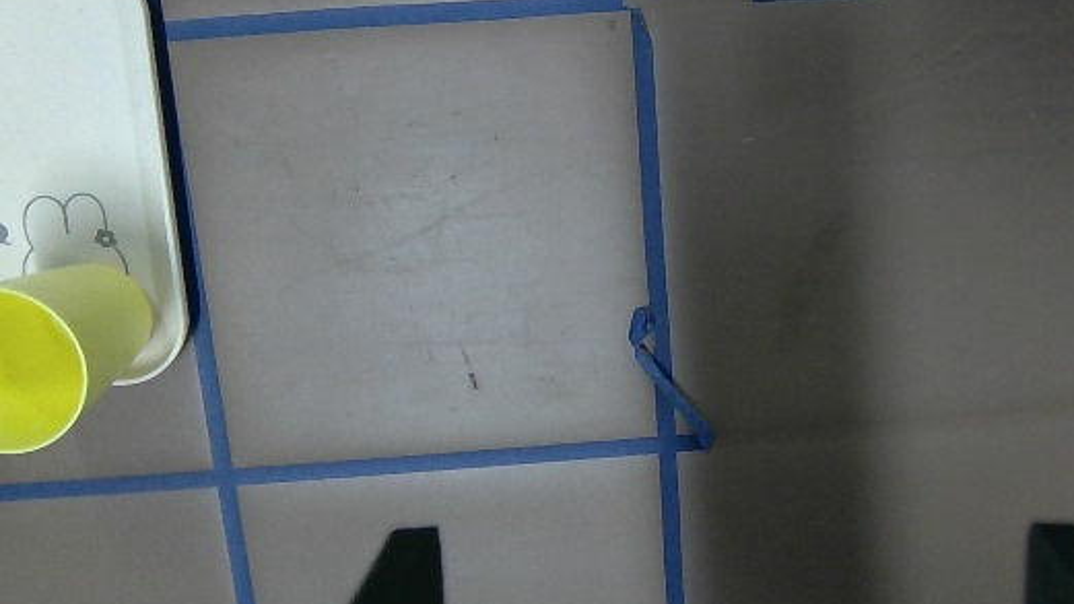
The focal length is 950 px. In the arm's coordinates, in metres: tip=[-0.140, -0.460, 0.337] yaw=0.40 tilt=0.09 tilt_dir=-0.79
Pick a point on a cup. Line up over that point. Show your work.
Cup: pixel (75, 322)
Where the gripper would land: (667, 182)
Offset right in the picture ≈ -0.264 m
Offset up in the picture ≈ -0.046 m
Picture right, in the arm's axes = (cos(yaw), sin(yaw)) = (cos(0.40), sin(0.40)) = (0.921, 0.389)
Picture up, in the arm's axes = (-sin(yaw), cos(yaw)) = (-0.389, 0.921)
Move = offset right × picture right + offset up × picture up = -0.264 × (0.921, 0.389) + (-0.046) × (-0.389, 0.921) = (-0.225, -0.145) m
New position = tip + move = (-0.140, -0.460) + (-0.225, -0.145) = (-0.365, -0.605) m
Distance to move = √((-0.225)² + (-0.145)²) = 0.268 m
Lined up before the move (within 0.02 m)? 0.268 ≥ 0.02, so no
